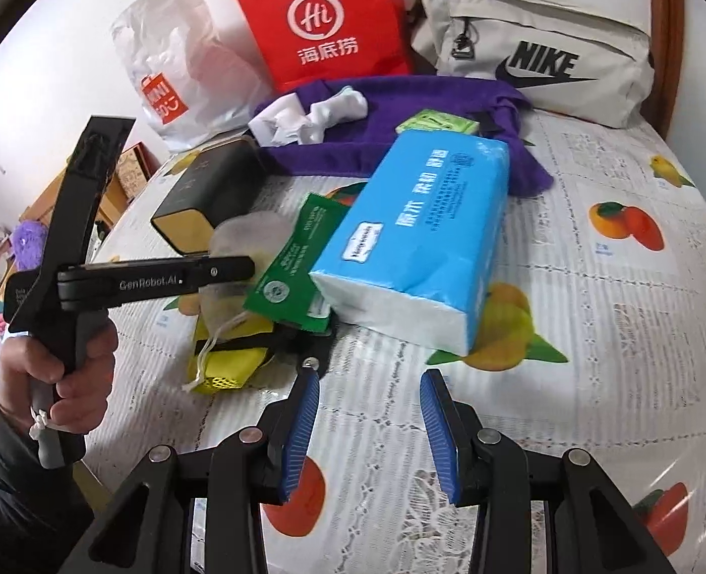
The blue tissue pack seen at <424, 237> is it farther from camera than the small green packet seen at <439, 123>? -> No
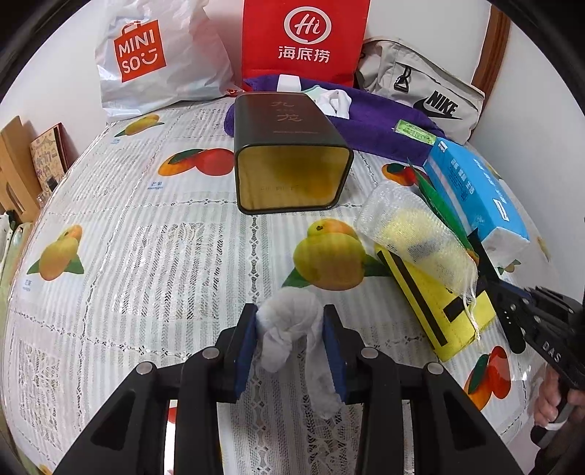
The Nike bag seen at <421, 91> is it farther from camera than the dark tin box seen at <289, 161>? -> Yes
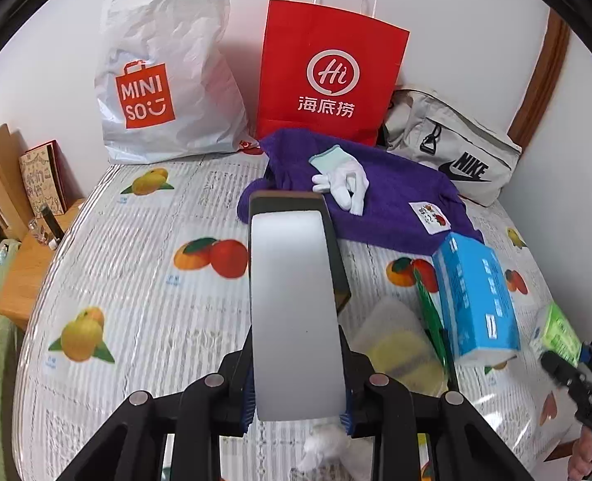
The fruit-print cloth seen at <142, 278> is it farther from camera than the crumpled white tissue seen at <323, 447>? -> Yes
